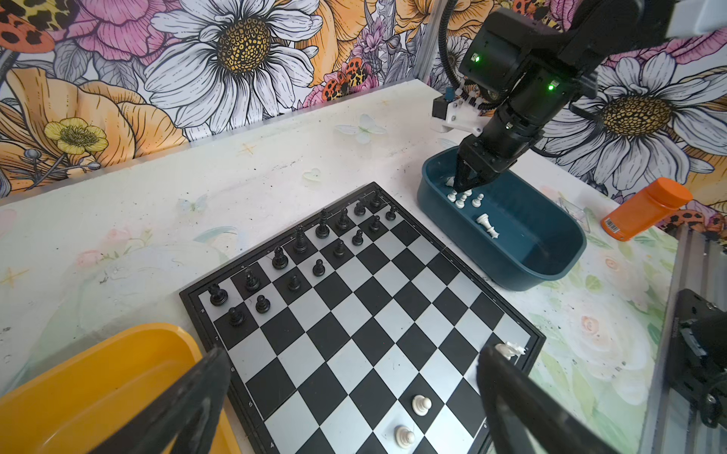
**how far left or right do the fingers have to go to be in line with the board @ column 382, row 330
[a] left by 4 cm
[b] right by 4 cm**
[b] right by 4 cm

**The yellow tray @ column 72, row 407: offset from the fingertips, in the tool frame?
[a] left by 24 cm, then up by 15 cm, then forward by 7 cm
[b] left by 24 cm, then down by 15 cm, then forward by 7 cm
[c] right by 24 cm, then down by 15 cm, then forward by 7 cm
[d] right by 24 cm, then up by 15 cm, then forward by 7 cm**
[b] left by 24 cm, then down by 15 cm, then forward by 7 cm

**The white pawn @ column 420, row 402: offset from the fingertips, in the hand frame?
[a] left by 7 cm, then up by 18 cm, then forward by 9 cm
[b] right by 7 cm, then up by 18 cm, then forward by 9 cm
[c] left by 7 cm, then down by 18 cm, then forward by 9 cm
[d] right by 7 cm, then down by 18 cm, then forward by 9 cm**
[d] right by 7 cm, then down by 18 cm, then forward by 9 cm

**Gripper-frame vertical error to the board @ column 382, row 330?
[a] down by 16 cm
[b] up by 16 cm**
[a] down by 16 cm

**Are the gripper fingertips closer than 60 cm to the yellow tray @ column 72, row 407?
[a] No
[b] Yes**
[b] Yes

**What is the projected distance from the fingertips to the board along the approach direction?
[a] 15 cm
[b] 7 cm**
[a] 15 cm

